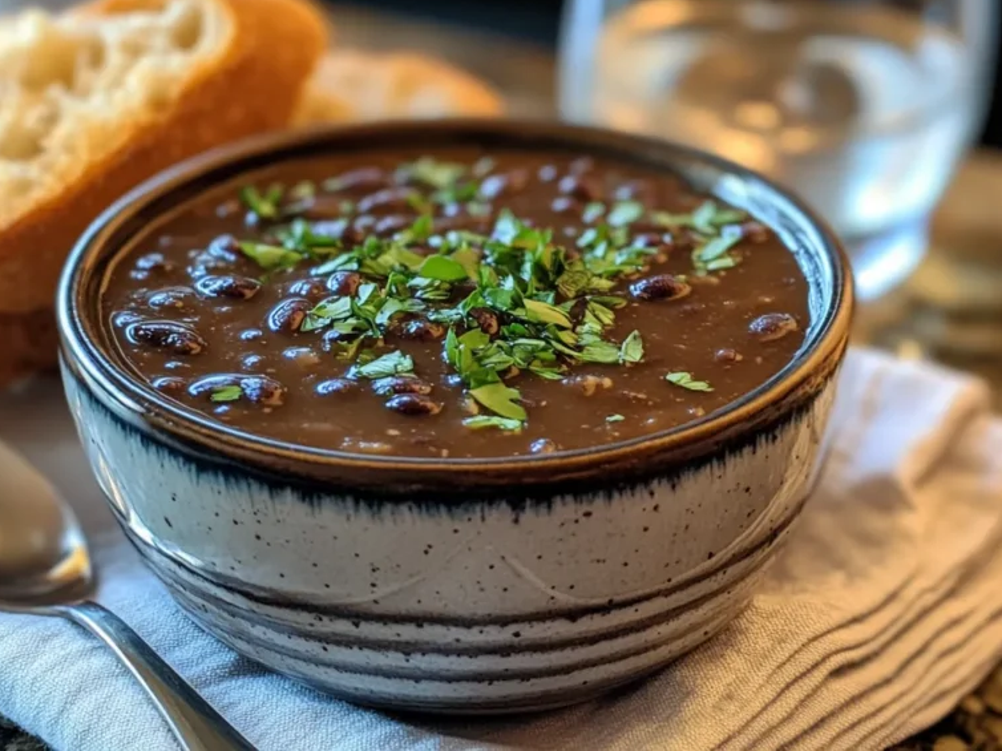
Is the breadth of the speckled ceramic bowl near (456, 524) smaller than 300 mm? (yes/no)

Yes.

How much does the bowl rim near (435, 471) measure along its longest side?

130 mm.

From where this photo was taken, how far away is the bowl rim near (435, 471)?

333 mm.

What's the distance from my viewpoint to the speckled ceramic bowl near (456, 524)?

336 mm.

